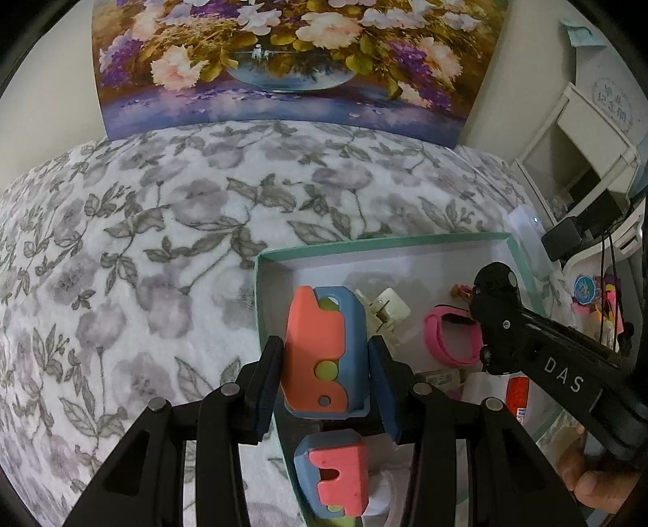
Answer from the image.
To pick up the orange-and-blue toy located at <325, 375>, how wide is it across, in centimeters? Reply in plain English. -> Around 4 centimeters across.
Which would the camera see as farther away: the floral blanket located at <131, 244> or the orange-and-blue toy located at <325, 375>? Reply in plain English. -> The floral blanket, I'd say.
